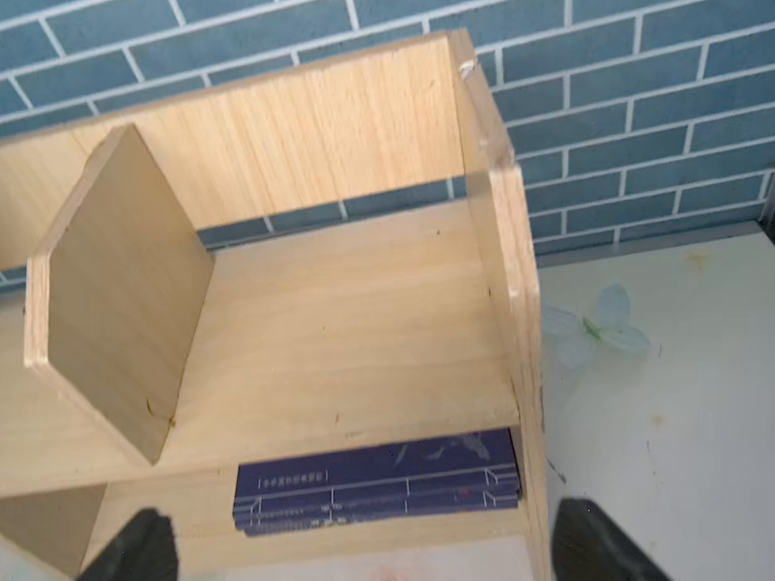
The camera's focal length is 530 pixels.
(1) Is the gripper currently to the right of the dark blue book, so that it must move left?
Solution: No
(2) What's the along-axis gap between the gripper tips and the dark blue book? Answer in a sentence.
Solution: It's 0.179 m.
